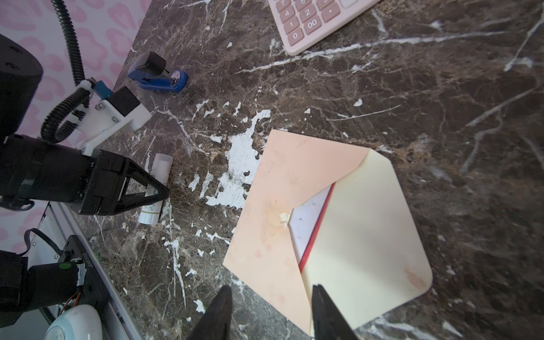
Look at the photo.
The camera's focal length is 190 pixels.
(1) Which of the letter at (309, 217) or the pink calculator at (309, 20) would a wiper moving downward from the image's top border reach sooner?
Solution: the pink calculator
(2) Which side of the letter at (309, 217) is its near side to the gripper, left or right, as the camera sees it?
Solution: left
